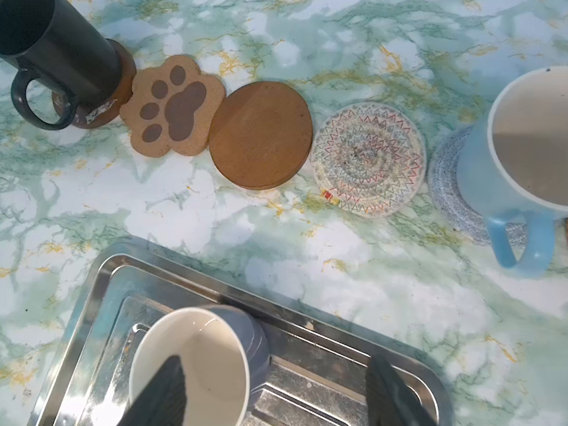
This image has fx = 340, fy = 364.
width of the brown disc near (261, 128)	10.9cm.
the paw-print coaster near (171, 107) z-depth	38.2cm.
